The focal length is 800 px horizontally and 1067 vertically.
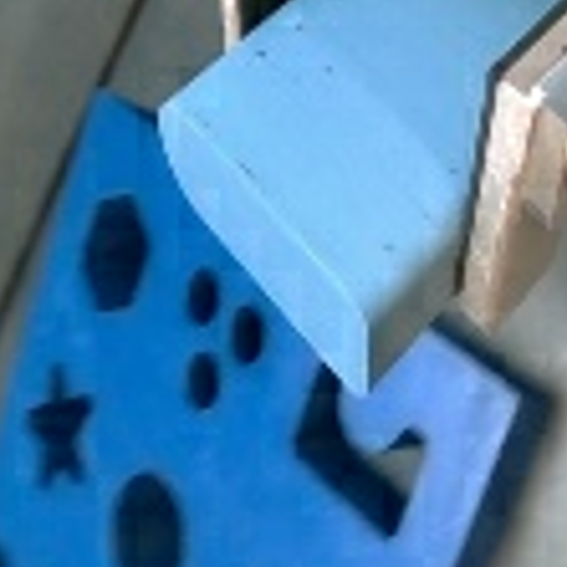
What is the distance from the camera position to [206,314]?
349 millimetres

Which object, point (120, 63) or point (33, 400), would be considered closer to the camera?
point (33, 400)

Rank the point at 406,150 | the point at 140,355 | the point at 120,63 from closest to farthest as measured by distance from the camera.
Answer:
1. the point at 406,150
2. the point at 140,355
3. the point at 120,63

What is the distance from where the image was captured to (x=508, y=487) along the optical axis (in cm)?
29.4

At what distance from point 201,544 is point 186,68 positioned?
18.8 cm

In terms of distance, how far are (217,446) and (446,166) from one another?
0.213 meters

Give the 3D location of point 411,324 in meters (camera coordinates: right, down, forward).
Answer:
(0.021, 0.005, 0.132)

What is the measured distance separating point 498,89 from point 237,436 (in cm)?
23.0

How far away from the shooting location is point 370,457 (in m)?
0.343

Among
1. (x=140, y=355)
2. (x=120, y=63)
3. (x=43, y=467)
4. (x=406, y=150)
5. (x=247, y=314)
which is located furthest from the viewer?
(x=120, y=63)

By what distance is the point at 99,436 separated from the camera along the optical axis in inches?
14.43

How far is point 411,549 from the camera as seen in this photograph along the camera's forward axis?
28.0 centimetres

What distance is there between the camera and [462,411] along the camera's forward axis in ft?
0.897

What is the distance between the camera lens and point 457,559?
0.894ft

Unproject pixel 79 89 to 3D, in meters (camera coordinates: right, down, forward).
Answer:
(-0.111, -0.079, 0.446)

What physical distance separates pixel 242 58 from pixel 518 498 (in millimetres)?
213

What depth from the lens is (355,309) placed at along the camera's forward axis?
12.4 cm

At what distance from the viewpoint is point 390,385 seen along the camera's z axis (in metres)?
0.289

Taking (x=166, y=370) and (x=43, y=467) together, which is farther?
(x=43, y=467)

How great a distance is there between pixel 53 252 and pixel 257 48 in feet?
0.879

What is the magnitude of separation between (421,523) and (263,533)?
6.8cm

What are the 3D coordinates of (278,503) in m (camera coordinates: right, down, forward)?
(-0.002, 0.065, 0.312)

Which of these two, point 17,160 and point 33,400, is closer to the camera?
point 33,400
